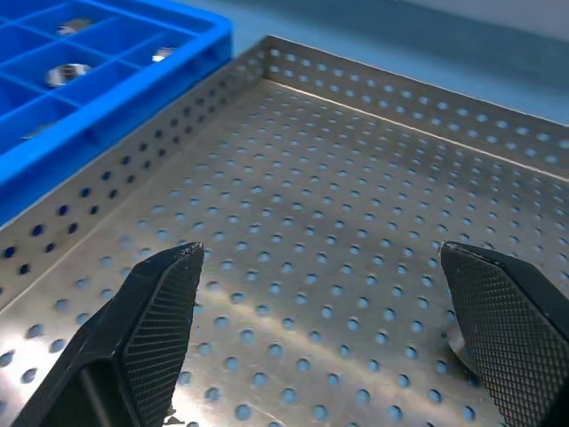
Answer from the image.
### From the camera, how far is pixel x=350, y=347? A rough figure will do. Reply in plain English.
Close to 19 cm.

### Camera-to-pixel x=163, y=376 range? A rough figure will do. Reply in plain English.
Roughly 7 cm.

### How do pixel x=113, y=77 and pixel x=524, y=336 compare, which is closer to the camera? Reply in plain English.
pixel x=524, y=336

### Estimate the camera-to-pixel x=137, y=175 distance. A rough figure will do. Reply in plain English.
About 25 cm from the camera.

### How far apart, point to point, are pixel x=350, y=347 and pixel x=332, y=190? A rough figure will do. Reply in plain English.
roughly 13 cm

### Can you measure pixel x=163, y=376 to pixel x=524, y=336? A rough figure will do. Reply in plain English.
About 7 cm.

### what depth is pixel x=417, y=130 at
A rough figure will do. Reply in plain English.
Close to 33 cm.

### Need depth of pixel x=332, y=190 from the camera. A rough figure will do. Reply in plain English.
Pixel x=332, y=190 sits about 28 cm away.

